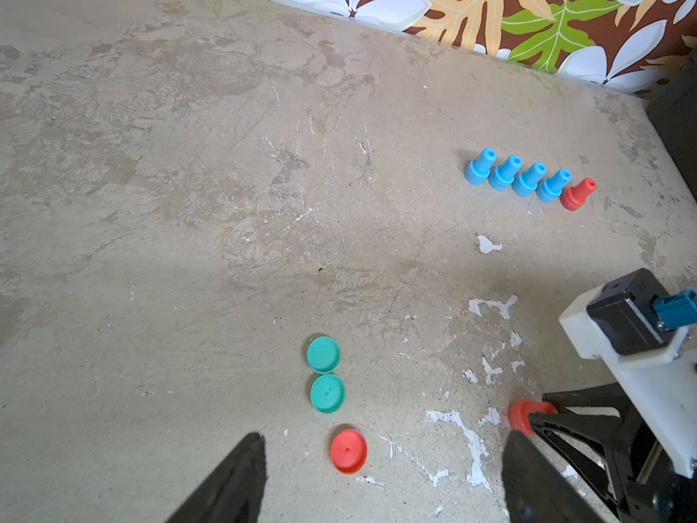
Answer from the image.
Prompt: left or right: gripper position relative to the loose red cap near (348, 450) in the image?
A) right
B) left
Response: A

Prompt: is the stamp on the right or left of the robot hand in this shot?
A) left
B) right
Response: B

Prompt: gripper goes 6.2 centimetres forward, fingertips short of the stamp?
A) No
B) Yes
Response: B

